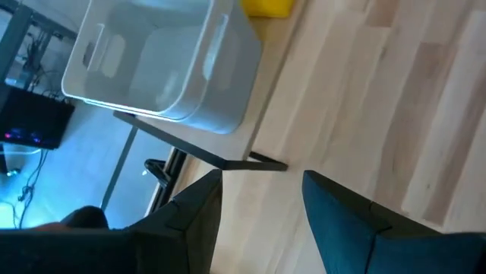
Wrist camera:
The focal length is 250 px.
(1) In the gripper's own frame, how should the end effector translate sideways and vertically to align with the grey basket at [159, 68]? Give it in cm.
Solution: left: 13.1 cm, up: 3.1 cm
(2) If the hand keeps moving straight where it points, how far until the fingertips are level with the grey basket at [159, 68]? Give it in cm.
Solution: 25.7 cm
